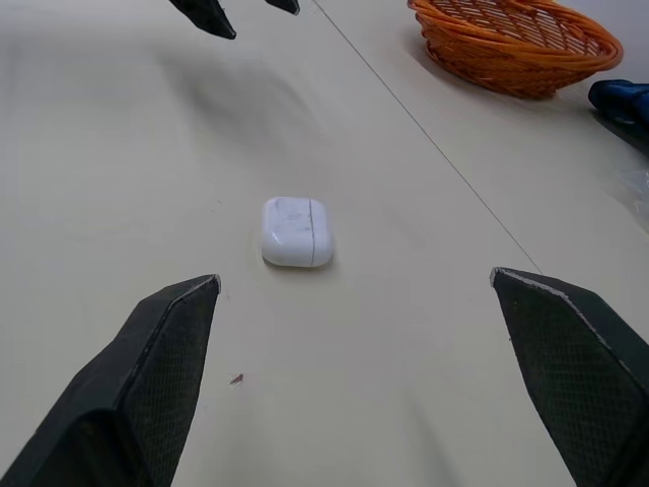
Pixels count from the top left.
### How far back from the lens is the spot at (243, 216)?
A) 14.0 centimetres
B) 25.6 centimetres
B) 25.6 centimetres

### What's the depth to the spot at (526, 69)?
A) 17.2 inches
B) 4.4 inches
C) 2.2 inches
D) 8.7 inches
A) 17.2 inches

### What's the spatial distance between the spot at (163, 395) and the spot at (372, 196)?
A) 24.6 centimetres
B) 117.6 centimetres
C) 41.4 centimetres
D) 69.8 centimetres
A) 24.6 centimetres

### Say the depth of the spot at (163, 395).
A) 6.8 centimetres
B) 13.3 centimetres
A) 6.8 centimetres

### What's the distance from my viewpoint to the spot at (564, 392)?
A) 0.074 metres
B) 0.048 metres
A) 0.074 metres

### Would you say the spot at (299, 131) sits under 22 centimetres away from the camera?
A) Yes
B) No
B) No

